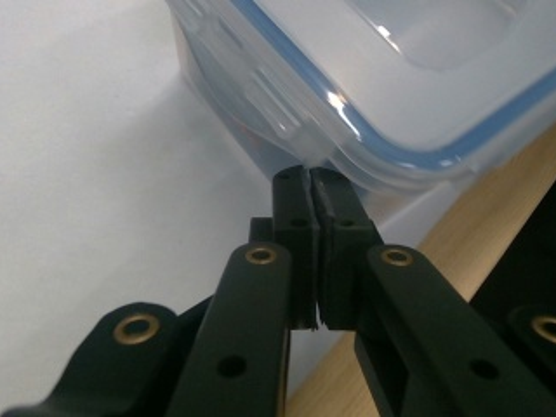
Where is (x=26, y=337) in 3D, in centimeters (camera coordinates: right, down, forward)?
(-7.7, 4.0, 11.6)

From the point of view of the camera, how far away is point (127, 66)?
0.166 meters

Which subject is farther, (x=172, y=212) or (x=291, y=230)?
(x=172, y=212)

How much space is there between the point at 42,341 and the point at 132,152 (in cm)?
7.3

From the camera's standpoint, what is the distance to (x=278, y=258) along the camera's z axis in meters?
0.076

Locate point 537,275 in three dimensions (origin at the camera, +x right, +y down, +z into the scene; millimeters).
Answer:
(121, 31, 173)

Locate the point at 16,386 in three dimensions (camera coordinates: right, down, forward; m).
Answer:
(-0.076, 0.052, 0.110)

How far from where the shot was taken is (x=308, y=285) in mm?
84

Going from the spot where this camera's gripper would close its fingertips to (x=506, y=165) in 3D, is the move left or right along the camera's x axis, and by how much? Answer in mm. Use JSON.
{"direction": "right", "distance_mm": 104}

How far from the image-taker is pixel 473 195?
0.570ft

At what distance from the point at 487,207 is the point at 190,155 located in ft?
0.445

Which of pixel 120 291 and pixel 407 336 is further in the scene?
pixel 120 291

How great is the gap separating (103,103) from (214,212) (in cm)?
6.8

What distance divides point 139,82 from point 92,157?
1.62 inches

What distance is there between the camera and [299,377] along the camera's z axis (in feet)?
0.410

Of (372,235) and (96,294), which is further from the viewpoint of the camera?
(96,294)

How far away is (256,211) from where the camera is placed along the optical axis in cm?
14.5

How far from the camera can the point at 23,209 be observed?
5.22 inches

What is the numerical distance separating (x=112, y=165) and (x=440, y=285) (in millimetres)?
124

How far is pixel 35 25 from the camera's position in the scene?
0.553 feet

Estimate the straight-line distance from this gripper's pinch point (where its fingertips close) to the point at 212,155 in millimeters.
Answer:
61

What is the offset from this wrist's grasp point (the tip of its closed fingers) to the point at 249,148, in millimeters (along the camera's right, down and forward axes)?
(-22, -26, 40)

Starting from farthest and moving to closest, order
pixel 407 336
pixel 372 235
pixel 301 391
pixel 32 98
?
1. pixel 32 98
2. pixel 301 391
3. pixel 372 235
4. pixel 407 336

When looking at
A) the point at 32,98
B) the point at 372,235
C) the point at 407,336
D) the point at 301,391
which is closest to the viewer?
the point at 407,336

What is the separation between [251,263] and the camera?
0.244ft

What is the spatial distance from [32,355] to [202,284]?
5.4cm

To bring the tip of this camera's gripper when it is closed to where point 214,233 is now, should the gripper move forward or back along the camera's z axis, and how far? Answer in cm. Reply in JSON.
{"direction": "forward", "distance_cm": 2.7}
